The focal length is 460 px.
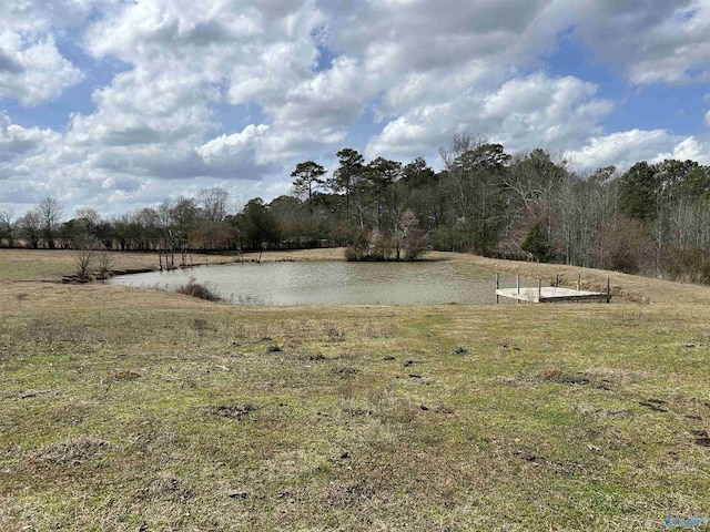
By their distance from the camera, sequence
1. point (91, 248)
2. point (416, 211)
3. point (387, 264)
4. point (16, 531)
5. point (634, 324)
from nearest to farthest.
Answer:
1. point (16, 531)
2. point (634, 324)
3. point (91, 248)
4. point (387, 264)
5. point (416, 211)

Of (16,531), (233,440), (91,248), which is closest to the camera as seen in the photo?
(16,531)

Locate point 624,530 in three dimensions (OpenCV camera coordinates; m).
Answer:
(1.66, 1.63, 2.83)

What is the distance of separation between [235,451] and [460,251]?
196ft

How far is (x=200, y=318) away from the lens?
1283cm

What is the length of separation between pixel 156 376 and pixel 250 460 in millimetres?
2954

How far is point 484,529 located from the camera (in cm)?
279

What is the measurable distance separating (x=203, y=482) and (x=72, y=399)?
2.53 m

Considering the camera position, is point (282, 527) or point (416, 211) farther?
point (416, 211)

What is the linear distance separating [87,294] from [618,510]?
73.7 feet

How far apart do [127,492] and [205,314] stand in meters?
11.6

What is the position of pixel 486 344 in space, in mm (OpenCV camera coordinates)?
(2523, 1501, 8812)

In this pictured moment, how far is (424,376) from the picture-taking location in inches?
250

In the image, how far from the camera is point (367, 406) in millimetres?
4941

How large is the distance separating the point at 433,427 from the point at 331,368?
2.61 metres

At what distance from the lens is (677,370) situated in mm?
6426

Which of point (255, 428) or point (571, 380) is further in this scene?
point (571, 380)

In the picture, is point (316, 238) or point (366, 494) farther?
point (316, 238)

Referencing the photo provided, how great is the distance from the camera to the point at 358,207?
77250 millimetres

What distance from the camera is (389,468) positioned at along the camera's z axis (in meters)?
3.56

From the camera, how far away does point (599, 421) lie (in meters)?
4.55

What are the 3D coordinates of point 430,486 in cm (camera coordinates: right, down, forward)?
(54, 158, 329)

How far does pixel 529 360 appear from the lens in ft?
23.9
